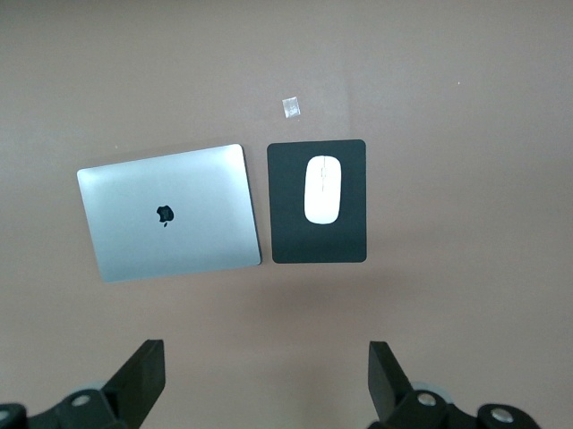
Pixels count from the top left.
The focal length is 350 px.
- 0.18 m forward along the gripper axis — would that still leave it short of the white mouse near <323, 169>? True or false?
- true
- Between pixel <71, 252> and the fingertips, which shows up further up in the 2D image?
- pixel <71, 252>
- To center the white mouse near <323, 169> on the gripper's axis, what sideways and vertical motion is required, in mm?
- right 66 mm, up 107 mm
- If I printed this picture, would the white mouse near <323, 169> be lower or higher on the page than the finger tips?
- higher
